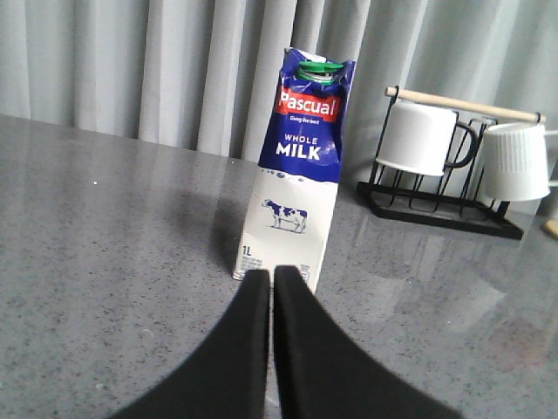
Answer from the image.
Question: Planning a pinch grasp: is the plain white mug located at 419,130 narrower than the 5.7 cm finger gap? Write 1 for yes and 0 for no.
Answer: 0

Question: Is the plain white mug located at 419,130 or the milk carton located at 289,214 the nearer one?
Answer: The milk carton

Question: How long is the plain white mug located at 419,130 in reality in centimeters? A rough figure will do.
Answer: Approximately 13 cm

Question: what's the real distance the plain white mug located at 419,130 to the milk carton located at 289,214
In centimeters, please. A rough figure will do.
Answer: Approximately 30 cm

